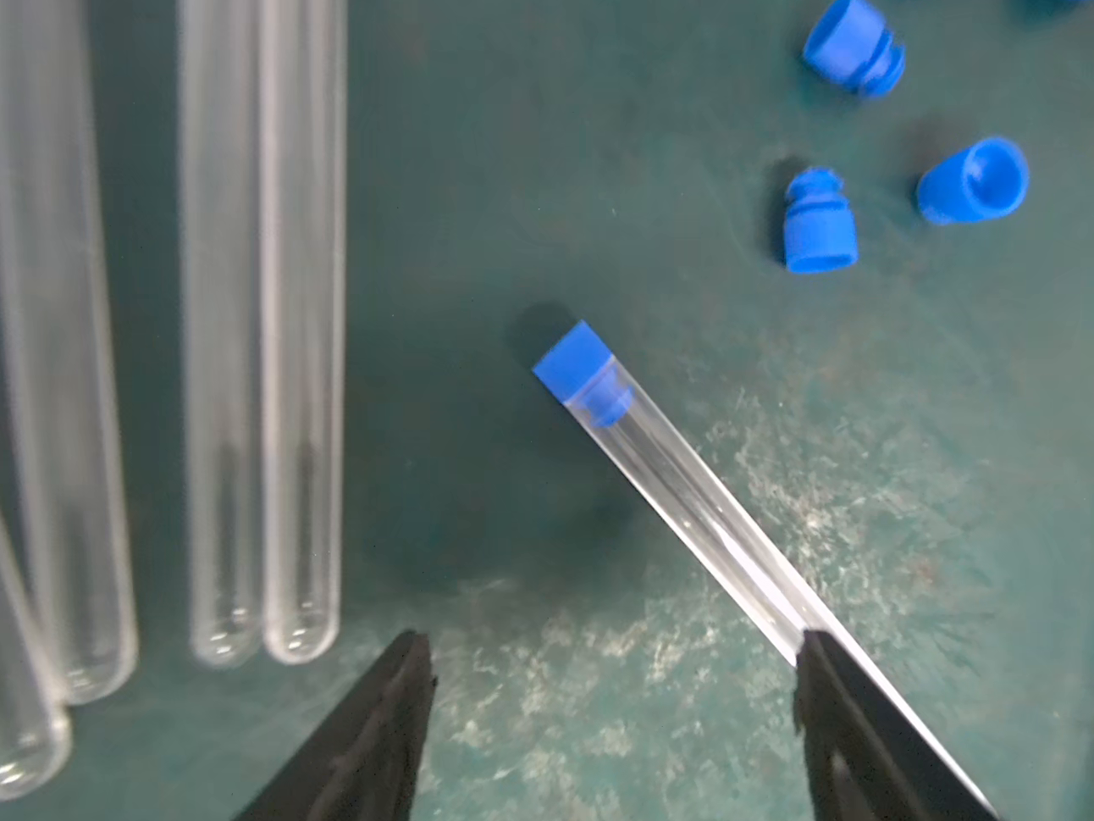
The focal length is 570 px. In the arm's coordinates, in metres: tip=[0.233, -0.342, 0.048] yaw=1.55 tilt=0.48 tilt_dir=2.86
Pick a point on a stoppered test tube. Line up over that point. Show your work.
Stoppered test tube: at (687, 500)
Where the gripper would land: (593, 588)
Gap right in the image ≈ 0.023 m
Gap up in the image ≈ 0.018 m
Image right, in the arm's axes = (cos(yaw), sin(yaw)) = (cos(1.55), sin(1.55)) = (0.021, 1.000)
Image up, in the arm's axes = (-sin(yaw), cos(yaw)) = (-1.000, 0.021)
Move = gap right * image right + gap up * image up = 0.023 * (0.021, 1.000) + 0.018 * (-1.000, 0.021) = (-0.018, 0.023) m
Target = tip + move = (0.233, -0.342) + (-0.018, 0.023) = (0.215, -0.319) m
Length of the move = sqrt((-0.018)^2 + 0.023^2) = 0.029 m
Lined up before moving (within 0.02 m)? 0.029 >= 0.02, so no
